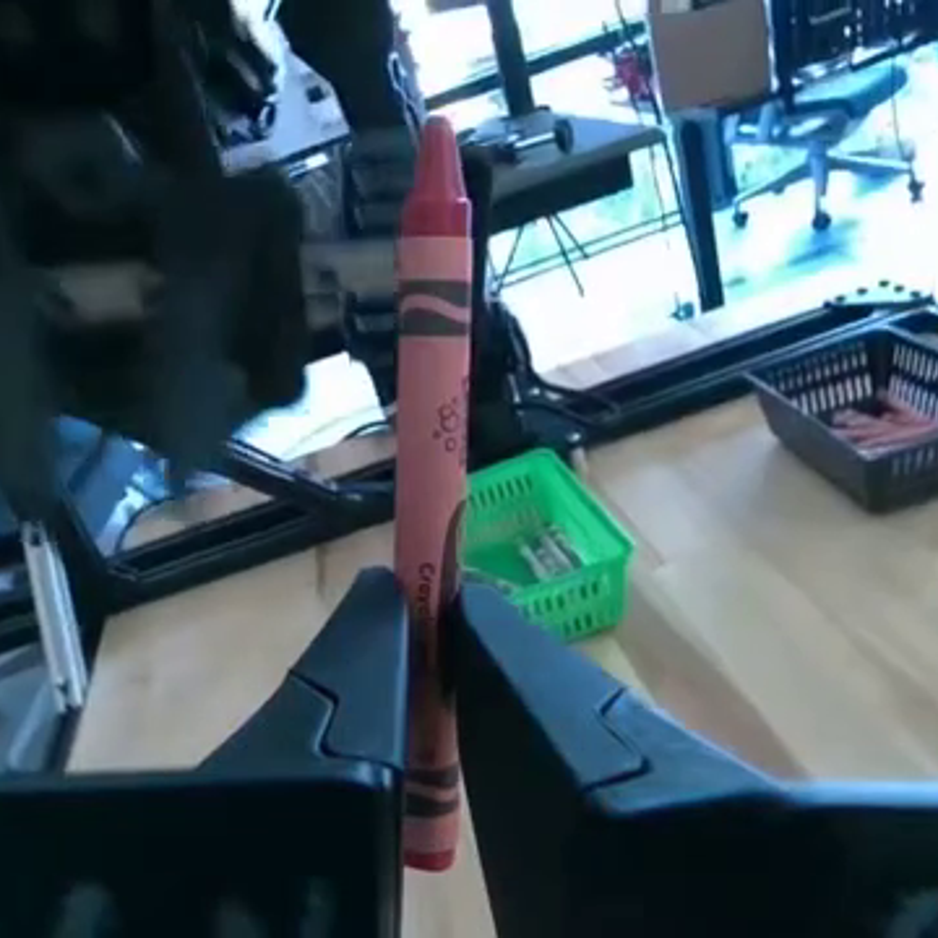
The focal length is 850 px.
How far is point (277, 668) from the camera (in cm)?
58.4
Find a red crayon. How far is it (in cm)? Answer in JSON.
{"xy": [436, 235], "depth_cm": 9.2}
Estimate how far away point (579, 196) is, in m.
1.040
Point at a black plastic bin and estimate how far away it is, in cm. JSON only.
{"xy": [835, 379], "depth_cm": 64.0}
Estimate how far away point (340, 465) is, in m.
0.829
